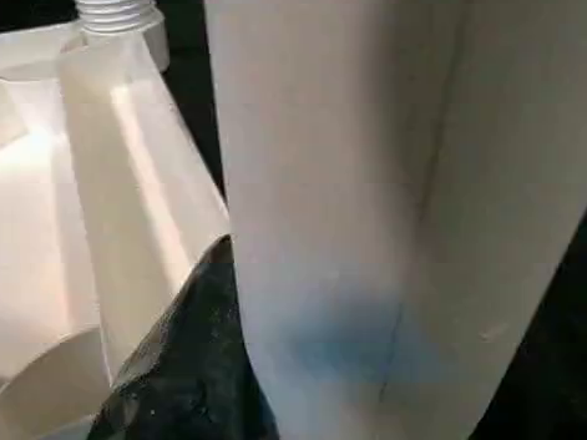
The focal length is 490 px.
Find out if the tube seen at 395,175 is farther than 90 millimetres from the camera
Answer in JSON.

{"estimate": false}

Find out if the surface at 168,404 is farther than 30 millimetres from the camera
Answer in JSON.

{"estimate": true}

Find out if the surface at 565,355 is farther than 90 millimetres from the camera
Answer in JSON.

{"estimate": false}

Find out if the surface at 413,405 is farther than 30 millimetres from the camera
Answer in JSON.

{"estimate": true}

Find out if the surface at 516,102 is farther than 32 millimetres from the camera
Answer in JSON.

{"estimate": true}

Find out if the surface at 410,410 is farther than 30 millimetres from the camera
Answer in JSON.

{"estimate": true}

